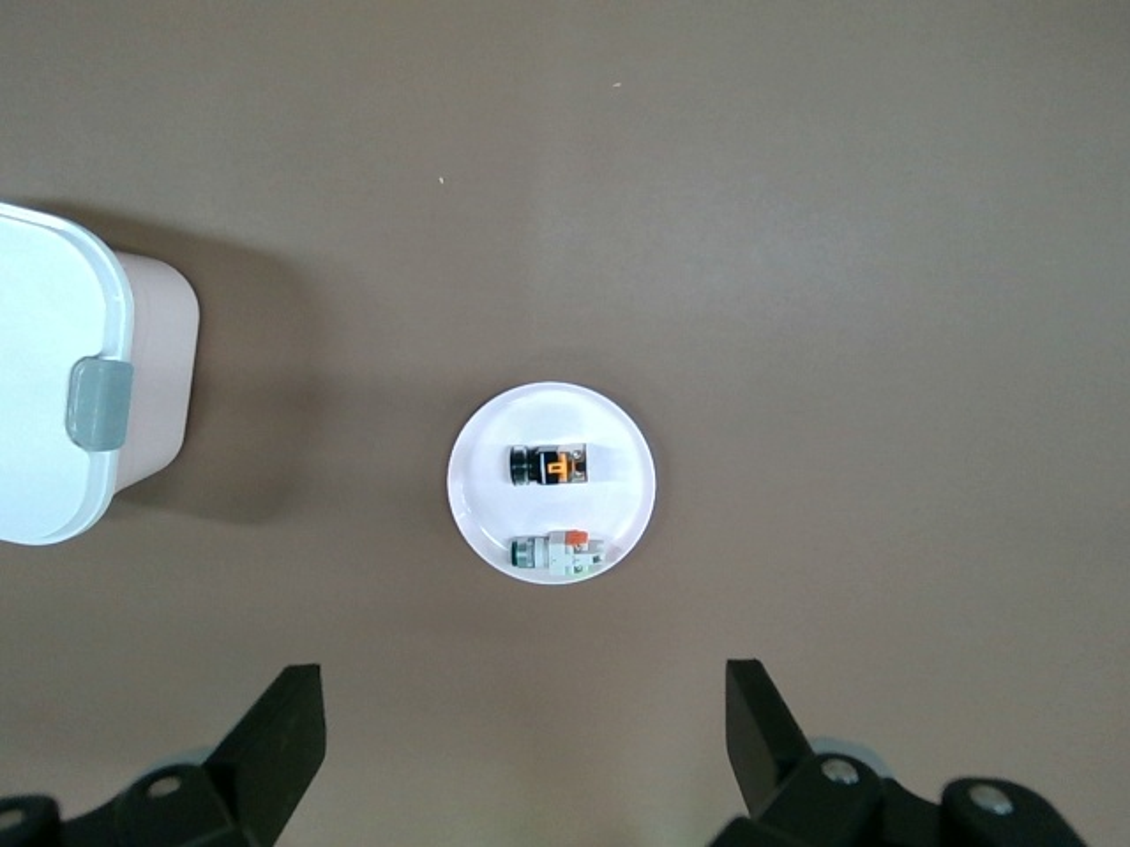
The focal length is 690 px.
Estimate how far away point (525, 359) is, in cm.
60.8
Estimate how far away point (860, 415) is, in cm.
60.1
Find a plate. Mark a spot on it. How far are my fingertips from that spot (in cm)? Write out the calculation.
Where the fingertips would meet: pixel (524, 674), depth ≈ 16.4 cm
Plate: pixel (475, 502), depth ≈ 62.0 cm
Forward = object depth - fingertip depth = 62.0 - 16.4 = 45.6 cm
Right of the fingertips ≈ -7.4 cm
Down from the fingertips ≈ 0.9 cm
Straight-line distance = sqrt(forward^2 + right^2 + down^2) = sqrt(45.6^2 + (-7.4)^2 + 0.9^2) = 46.2 cm
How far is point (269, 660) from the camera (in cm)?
66.7
